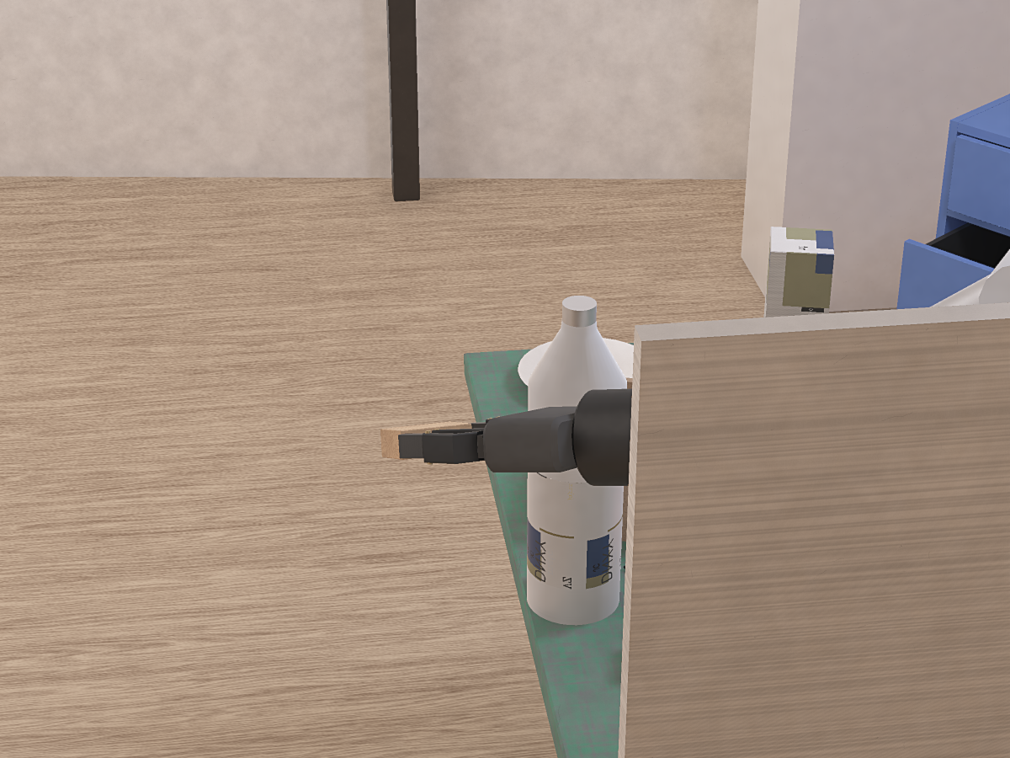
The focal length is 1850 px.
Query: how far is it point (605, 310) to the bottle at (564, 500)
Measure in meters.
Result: 2.07 m.
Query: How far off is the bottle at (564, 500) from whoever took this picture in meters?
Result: 1.66 m.
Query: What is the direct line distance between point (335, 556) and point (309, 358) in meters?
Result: 0.68 m.
